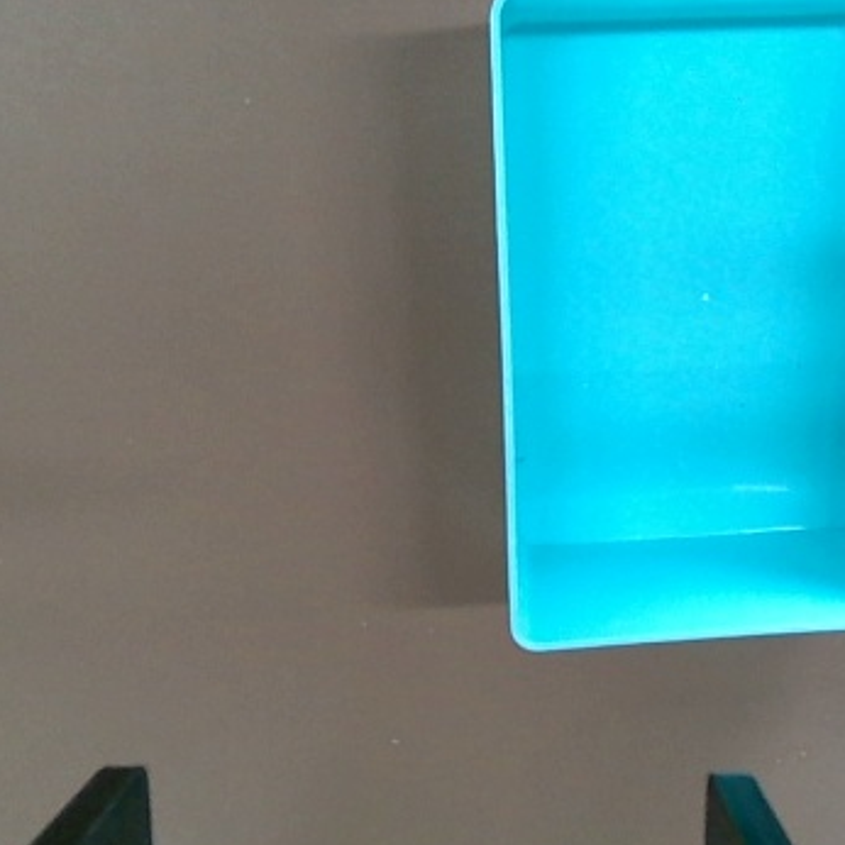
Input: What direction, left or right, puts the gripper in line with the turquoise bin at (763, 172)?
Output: right
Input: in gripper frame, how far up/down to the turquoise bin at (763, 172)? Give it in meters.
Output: up 0.170
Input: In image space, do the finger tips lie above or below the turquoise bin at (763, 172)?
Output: below
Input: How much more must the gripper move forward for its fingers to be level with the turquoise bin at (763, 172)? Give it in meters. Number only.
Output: 0.374
